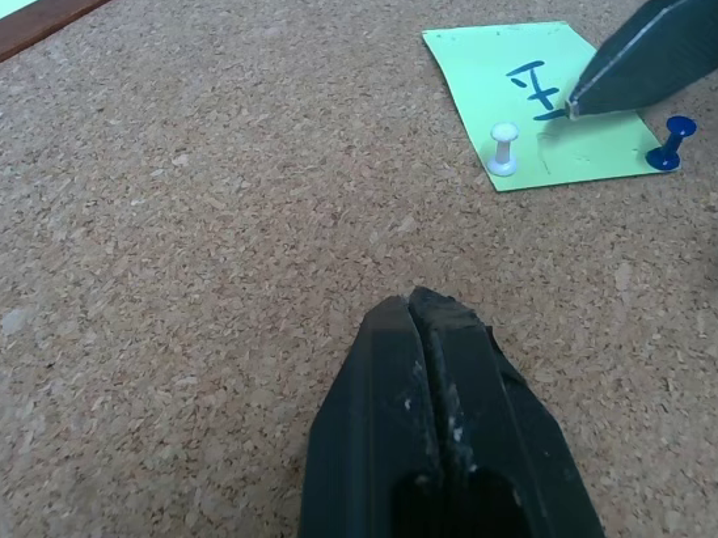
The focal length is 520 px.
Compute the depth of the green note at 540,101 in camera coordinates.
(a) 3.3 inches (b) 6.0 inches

(b) 6.0 inches

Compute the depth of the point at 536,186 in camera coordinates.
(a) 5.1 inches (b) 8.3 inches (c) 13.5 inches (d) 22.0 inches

(a) 5.1 inches

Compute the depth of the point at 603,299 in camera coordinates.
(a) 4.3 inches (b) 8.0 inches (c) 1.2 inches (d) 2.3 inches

(a) 4.3 inches

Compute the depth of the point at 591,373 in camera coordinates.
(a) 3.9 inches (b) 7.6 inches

(a) 3.9 inches

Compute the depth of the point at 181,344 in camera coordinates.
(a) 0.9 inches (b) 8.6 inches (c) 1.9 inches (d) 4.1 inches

(d) 4.1 inches

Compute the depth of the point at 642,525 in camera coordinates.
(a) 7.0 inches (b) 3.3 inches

(b) 3.3 inches

